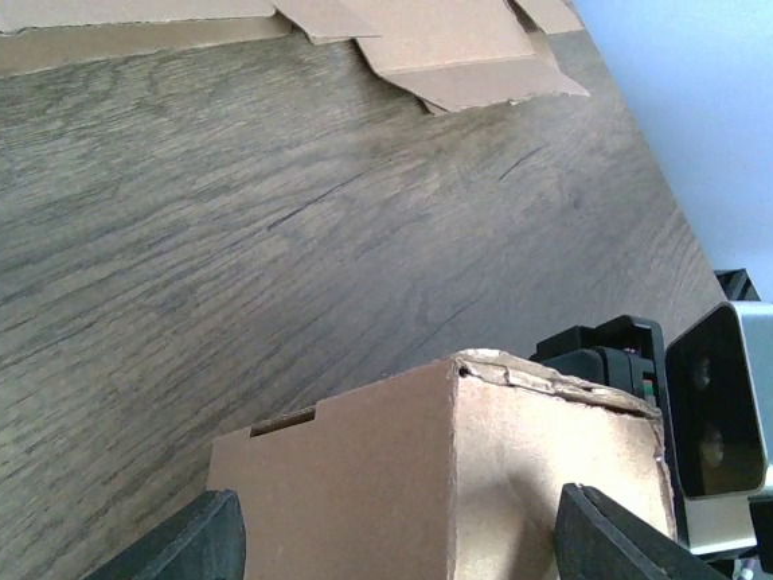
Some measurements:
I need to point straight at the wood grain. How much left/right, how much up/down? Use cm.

left: 8.7, up: 0.3

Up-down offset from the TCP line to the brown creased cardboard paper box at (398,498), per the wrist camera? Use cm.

up: 0.3

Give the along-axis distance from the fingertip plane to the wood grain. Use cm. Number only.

18.4

